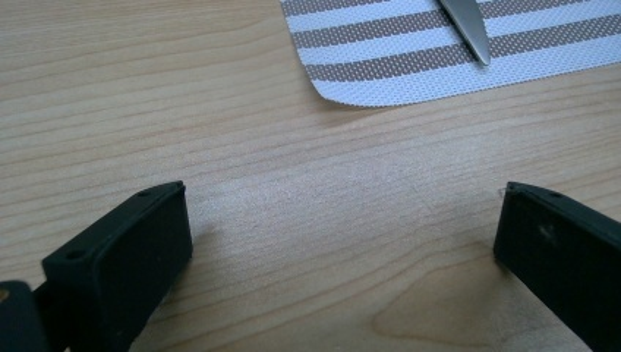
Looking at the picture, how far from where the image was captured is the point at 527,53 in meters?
0.133

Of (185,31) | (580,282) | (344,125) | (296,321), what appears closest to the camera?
(580,282)

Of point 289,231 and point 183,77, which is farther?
point 183,77

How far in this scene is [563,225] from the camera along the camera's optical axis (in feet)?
0.215

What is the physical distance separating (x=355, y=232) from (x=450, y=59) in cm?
8.5

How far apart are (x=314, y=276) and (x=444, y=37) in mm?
114

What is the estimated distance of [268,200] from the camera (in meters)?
0.103

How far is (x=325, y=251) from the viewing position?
96mm

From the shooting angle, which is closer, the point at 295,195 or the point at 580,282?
the point at 580,282

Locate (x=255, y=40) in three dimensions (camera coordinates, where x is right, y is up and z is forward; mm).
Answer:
(-23, 58, 136)

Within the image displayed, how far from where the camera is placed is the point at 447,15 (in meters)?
0.143

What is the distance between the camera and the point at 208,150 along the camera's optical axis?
4.37 inches

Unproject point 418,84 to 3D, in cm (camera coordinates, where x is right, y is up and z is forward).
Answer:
(4.3, 3.6, 12.4)

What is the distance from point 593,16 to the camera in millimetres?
144

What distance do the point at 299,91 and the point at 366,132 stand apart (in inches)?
1.22

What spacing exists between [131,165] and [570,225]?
123 mm

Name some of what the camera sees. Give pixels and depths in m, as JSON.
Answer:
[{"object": "bench", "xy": [145, 94], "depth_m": 0.122}]

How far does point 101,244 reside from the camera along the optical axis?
0.186 feet
